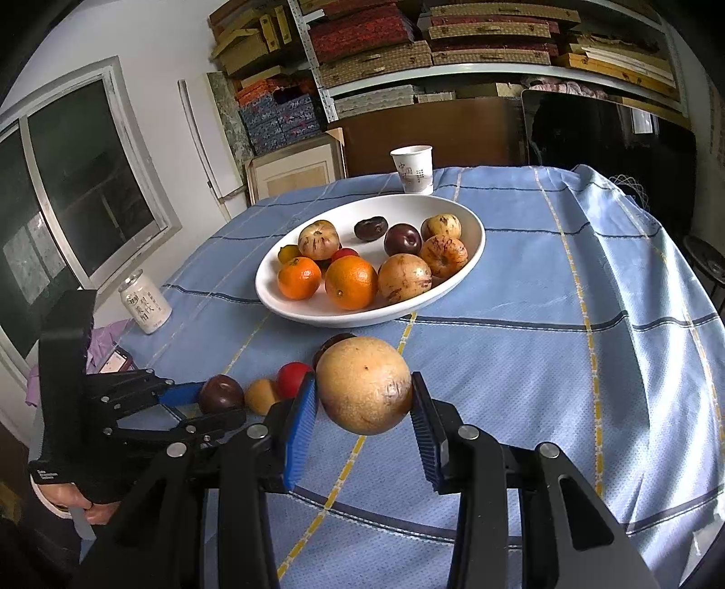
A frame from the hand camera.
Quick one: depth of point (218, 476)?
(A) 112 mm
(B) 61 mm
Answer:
B
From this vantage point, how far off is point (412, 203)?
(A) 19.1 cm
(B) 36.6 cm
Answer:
B
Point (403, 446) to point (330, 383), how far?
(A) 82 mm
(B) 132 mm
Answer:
A
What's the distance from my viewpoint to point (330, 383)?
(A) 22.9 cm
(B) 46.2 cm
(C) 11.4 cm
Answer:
C
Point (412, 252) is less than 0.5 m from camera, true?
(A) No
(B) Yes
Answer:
B
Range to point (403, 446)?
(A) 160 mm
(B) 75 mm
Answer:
A
